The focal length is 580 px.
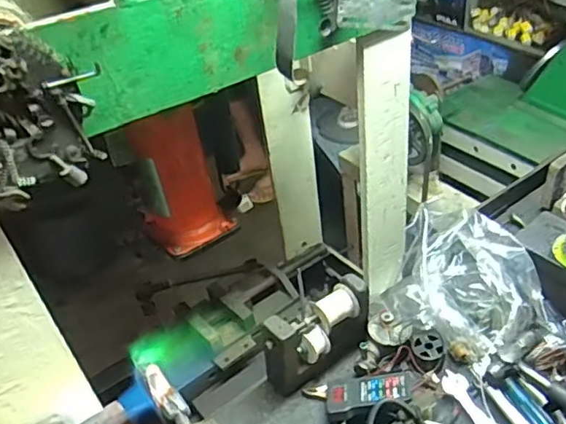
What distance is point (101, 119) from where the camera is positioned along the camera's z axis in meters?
0.689

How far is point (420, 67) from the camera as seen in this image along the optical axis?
2.243 m

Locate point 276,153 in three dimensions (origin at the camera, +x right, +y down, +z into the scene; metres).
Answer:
(-0.008, -0.125, 1.327)

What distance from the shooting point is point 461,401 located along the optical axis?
0.792 m

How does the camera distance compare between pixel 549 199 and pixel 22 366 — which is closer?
pixel 22 366

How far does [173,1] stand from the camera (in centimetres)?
68.1

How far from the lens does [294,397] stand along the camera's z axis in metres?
0.841

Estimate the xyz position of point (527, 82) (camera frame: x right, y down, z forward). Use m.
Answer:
(0.716, -0.378, 1.666)

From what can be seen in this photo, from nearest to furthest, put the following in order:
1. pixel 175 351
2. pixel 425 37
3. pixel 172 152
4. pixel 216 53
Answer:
pixel 216 53 → pixel 172 152 → pixel 175 351 → pixel 425 37

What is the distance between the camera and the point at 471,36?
2027mm

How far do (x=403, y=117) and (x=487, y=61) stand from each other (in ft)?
3.733

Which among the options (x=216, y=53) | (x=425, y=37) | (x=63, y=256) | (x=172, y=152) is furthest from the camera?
(x=63, y=256)

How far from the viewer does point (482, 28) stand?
194.7cm

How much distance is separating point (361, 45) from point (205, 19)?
0.278 metres

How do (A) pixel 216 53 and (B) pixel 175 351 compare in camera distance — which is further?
(B) pixel 175 351

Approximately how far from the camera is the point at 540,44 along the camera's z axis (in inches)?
70.33

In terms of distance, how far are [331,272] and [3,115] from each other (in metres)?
1.046

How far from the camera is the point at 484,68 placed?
201.5 centimetres

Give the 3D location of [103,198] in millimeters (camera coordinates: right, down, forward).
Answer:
(-713, -41, 2525)

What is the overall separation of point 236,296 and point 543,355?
614mm

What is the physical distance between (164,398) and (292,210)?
892 mm

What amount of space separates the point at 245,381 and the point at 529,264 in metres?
0.590

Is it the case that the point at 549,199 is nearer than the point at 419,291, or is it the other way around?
the point at 419,291
